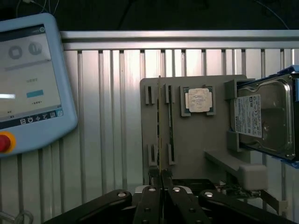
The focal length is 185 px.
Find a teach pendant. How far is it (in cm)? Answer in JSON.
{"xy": [28, 79], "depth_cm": 31.3}
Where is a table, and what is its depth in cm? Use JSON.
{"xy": [108, 116], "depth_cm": 35.0}
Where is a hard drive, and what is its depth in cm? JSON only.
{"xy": [263, 116], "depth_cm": 24.8}
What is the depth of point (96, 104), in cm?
34.9
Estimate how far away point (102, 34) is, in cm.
34.8
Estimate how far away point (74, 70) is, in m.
0.347
